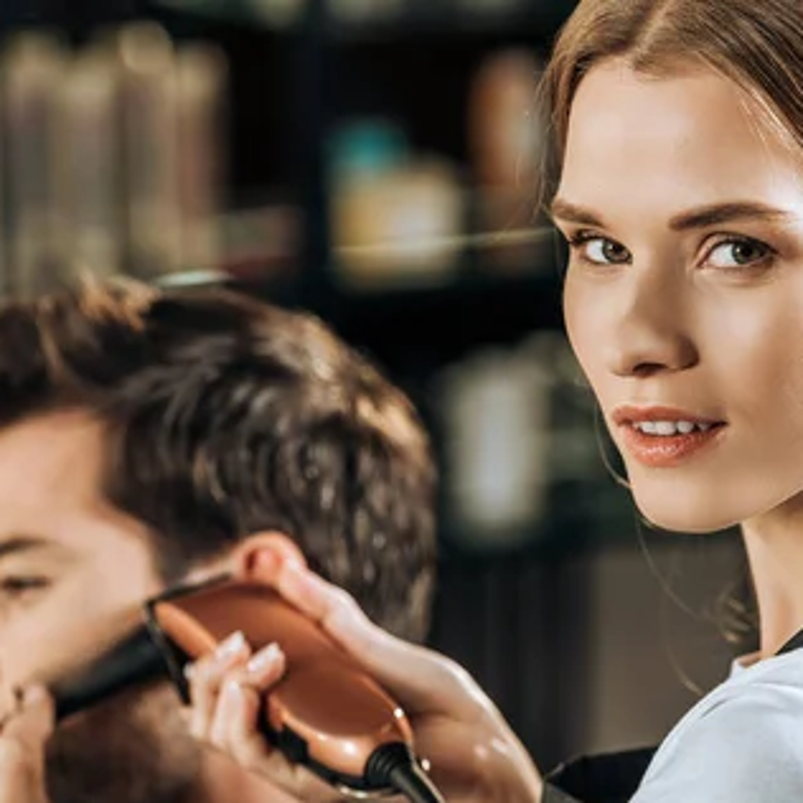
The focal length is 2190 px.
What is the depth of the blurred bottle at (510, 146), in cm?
334.8
